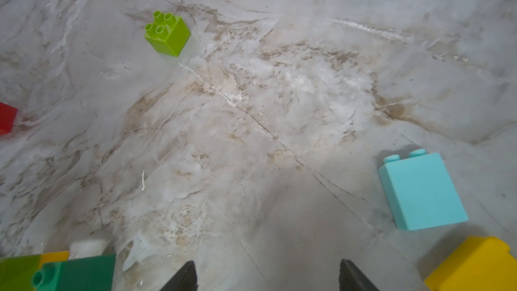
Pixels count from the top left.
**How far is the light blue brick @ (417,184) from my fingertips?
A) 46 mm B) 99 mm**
B) 99 mm

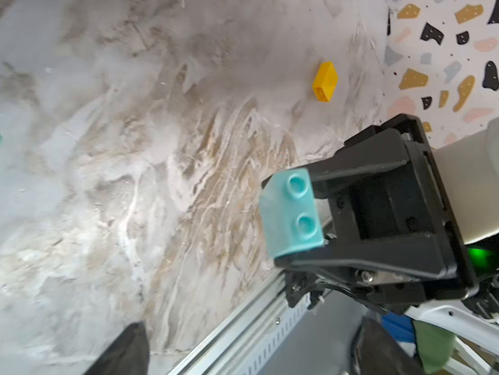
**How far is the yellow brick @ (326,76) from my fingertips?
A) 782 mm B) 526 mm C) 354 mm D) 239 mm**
C) 354 mm

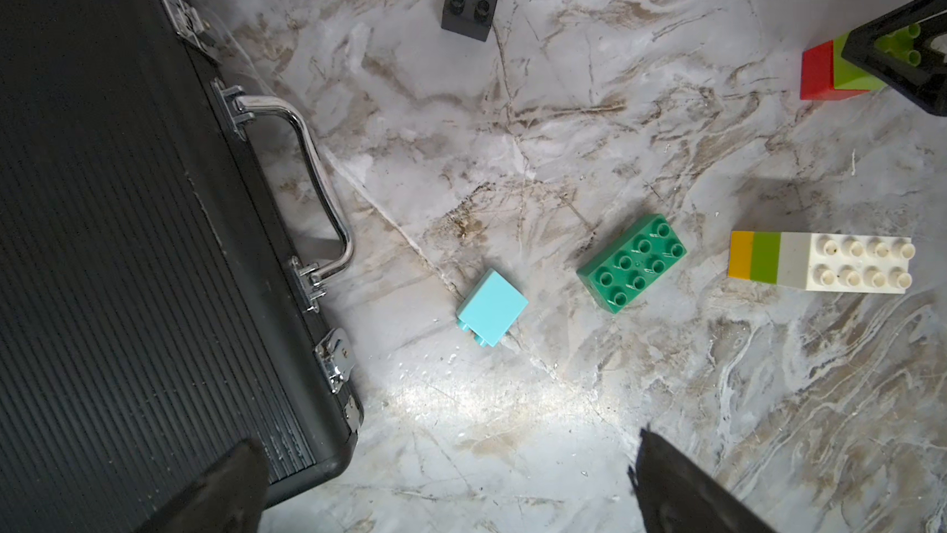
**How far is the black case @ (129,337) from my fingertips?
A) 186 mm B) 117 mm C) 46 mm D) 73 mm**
A) 186 mm

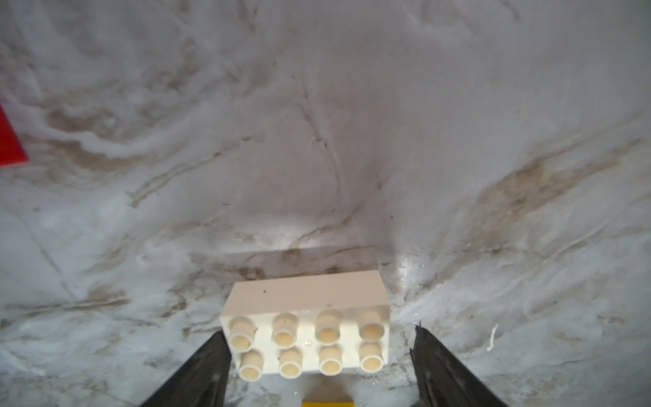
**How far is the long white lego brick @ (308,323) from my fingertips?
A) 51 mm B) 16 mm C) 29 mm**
B) 16 mm

